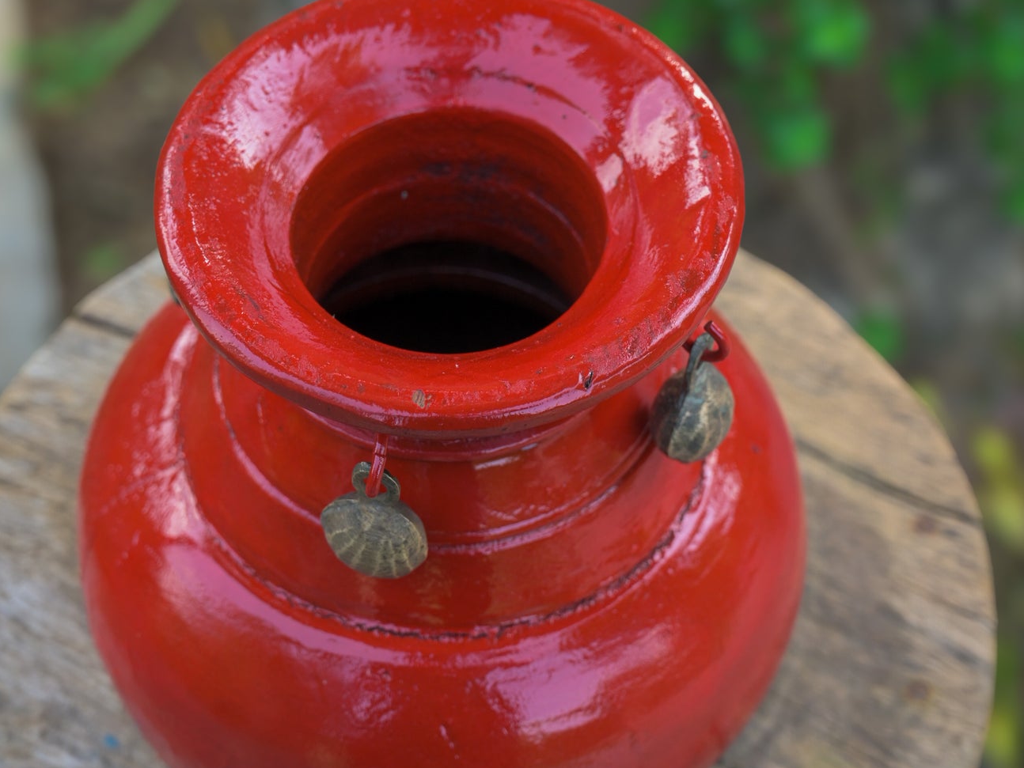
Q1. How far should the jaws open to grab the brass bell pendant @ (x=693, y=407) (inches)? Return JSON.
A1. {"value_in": 0.9}

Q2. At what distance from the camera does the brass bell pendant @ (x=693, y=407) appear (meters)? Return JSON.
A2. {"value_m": 0.605}

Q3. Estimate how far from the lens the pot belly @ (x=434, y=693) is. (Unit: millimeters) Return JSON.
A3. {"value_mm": 618}

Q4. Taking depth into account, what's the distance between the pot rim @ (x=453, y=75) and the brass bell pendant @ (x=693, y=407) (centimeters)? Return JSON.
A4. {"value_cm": 11.5}

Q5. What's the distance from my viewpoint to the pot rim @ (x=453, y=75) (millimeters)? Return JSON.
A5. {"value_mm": 618}

